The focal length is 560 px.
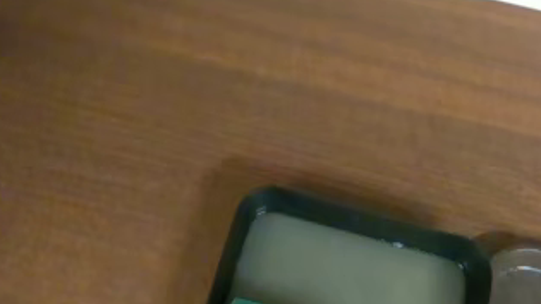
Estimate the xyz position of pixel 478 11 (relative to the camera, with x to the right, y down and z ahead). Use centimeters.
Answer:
(21.0, -14.2, 54.2)

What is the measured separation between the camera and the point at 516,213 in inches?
17.53

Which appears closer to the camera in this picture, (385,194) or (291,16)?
(385,194)

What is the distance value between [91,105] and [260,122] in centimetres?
14.3

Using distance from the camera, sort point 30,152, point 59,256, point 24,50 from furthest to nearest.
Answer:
point 24,50 → point 30,152 → point 59,256

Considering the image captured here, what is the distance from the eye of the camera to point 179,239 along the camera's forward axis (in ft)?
1.439

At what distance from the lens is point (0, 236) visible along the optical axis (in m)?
0.440

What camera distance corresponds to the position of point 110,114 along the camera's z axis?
1.604 feet

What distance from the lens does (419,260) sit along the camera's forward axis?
42.3 cm

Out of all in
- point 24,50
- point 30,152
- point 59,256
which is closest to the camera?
point 59,256

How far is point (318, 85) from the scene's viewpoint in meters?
0.503

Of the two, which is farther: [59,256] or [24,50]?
[24,50]

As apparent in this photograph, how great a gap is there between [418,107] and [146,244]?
0.257 m

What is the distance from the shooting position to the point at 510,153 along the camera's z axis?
47.0 centimetres

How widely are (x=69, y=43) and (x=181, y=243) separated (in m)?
0.218

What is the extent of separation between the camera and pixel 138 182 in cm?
46.1

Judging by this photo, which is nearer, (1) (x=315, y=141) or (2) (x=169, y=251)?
(2) (x=169, y=251)

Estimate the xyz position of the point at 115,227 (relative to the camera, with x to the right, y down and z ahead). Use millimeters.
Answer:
(-117, 58, 443)

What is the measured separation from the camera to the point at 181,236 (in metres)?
0.440

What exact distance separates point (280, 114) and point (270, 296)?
0.158m

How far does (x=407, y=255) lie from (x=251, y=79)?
8.10 inches

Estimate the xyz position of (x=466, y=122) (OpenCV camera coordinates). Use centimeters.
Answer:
(17.6, -2.6, 48.5)

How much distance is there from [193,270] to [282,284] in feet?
0.222
